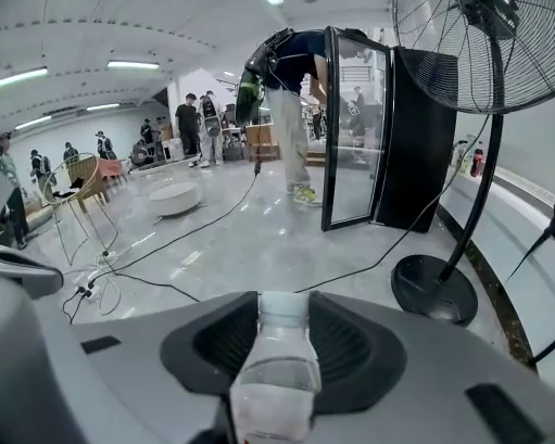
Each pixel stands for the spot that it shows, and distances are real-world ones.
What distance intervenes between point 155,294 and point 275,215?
0.86 metres

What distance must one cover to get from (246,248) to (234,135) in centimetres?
375.9

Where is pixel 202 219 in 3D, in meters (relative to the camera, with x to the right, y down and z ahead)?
(-0.574, -0.014, 1.202)

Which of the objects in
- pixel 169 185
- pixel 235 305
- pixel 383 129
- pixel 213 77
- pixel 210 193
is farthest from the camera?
pixel 213 77

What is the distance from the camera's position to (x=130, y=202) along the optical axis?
1.77 metres

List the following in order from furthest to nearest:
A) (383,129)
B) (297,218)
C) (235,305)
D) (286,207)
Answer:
(286,207) → (297,218) → (383,129) → (235,305)

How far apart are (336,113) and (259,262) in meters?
0.77

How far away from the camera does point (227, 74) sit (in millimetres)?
4099

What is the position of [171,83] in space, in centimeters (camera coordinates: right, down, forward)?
(-324.1, -412.2, 351.9)

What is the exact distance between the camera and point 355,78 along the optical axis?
1.804 ft

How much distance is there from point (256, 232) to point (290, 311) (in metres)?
0.90

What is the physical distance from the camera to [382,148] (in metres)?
0.75

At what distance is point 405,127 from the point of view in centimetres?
63.9

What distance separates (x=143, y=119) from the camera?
4011 millimetres

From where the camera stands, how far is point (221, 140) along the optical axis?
374.0 cm

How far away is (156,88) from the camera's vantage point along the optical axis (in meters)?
3.61

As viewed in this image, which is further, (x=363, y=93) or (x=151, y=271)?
(x=151, y=271)

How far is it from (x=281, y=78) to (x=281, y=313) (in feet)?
4.25

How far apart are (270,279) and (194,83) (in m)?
6.06

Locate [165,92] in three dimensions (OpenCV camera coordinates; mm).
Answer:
(-3683, -4149, 3895)

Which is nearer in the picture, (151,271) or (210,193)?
(151,271)

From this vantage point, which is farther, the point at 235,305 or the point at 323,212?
the point at 323,212

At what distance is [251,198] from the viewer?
4.989 feet
